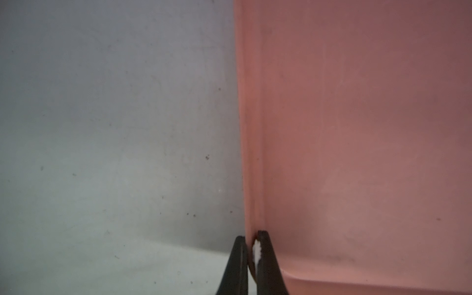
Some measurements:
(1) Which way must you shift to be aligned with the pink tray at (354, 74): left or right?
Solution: I'm going with right.
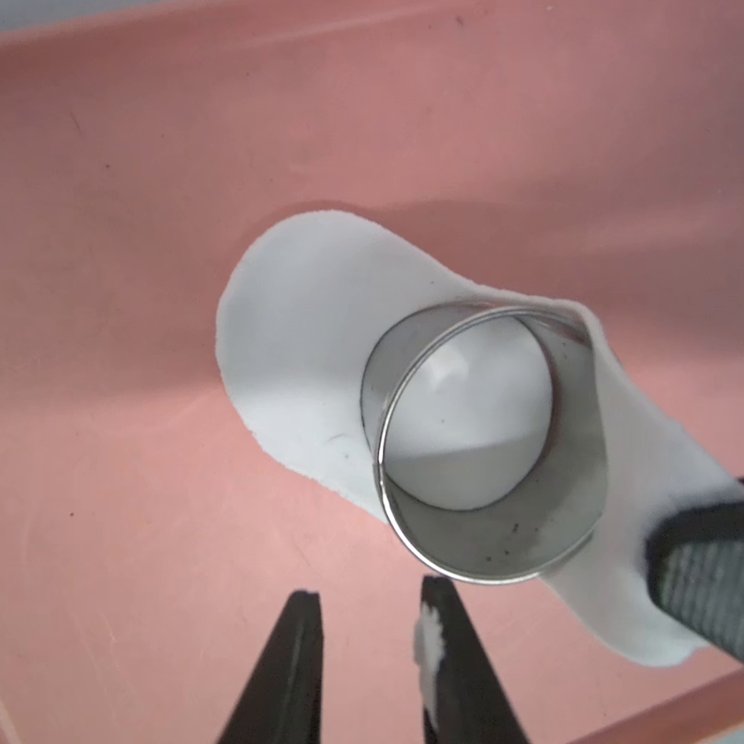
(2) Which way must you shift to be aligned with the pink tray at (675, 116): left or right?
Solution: I'm going with right.
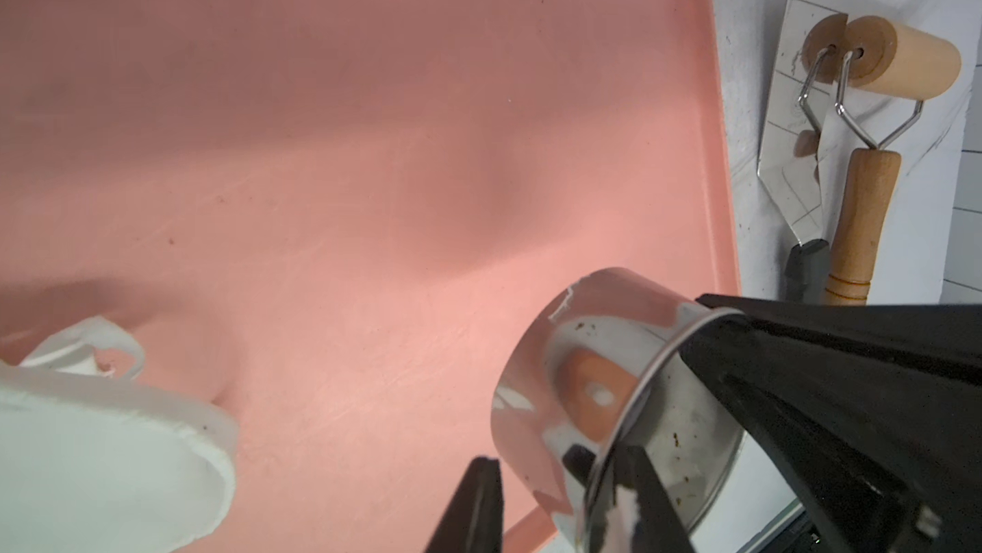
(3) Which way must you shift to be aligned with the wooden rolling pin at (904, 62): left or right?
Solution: I'm going with right.
